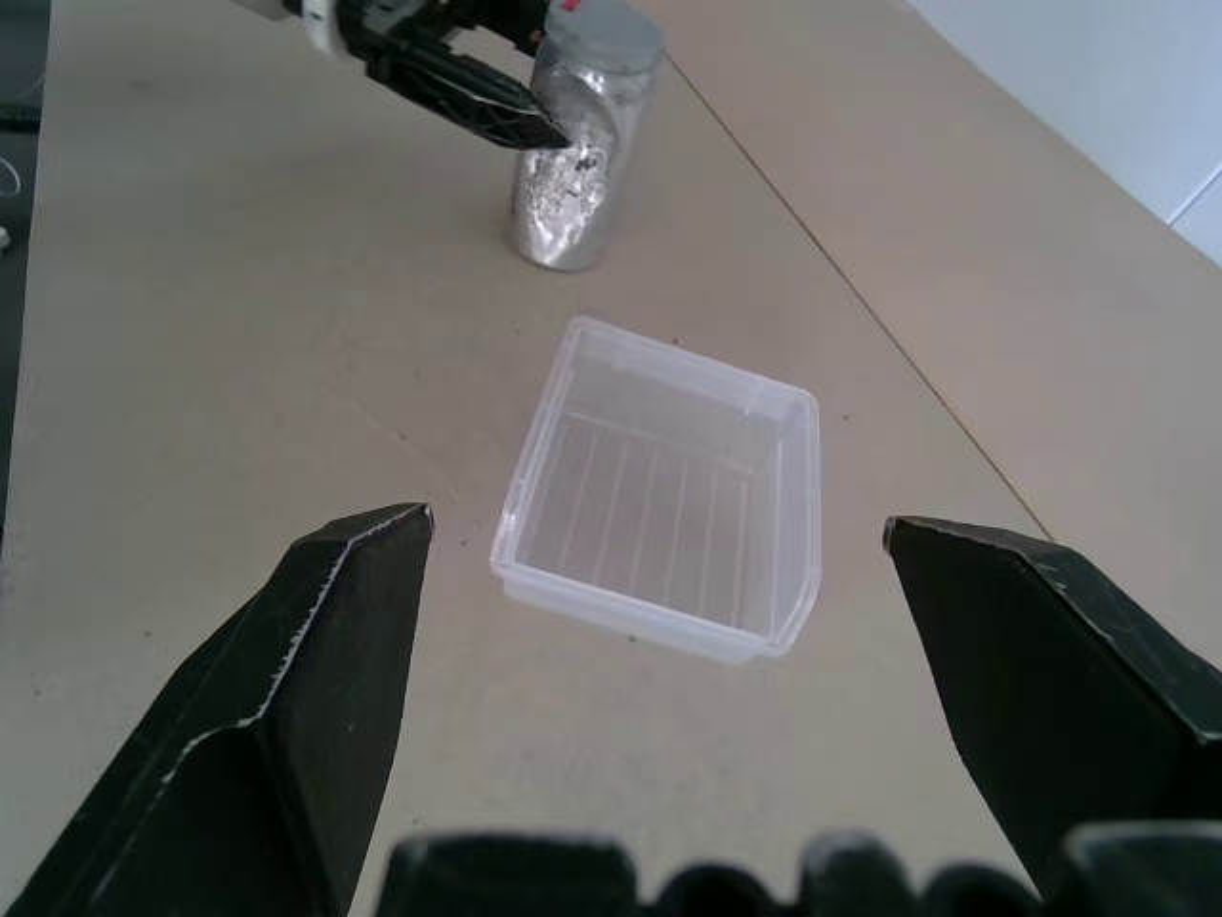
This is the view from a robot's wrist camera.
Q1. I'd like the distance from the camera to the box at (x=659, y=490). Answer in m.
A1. It's roughly 0.305 m from the lens.

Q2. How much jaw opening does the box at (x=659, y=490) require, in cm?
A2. Roughly 11.5 cm.

